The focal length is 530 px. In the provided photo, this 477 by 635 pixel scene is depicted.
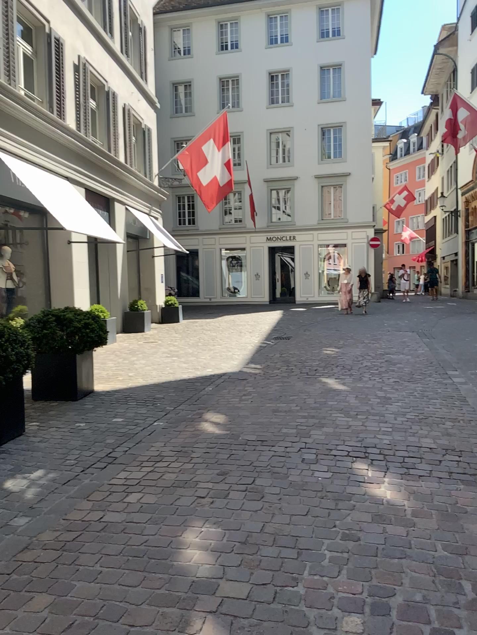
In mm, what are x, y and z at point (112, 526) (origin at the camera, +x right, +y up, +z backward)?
(-665, -1096, -2754)

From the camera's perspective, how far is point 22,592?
7.24ft

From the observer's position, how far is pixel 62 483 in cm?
338

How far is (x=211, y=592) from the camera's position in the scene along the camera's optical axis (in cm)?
214

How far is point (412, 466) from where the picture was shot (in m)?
3.50

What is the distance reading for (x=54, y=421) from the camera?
4852 mm

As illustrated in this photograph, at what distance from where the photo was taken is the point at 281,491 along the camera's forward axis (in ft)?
10.2

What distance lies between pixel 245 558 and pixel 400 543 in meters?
0.74

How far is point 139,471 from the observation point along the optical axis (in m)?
3.53

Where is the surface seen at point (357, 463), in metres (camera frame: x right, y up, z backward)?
(0.79, -1.00, -3.55)

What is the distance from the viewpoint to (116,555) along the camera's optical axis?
8.03ft

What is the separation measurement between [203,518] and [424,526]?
1.13m

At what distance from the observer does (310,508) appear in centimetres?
288

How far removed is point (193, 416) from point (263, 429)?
77 centimetres

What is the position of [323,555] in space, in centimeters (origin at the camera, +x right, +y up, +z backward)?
(38, -109, -240)
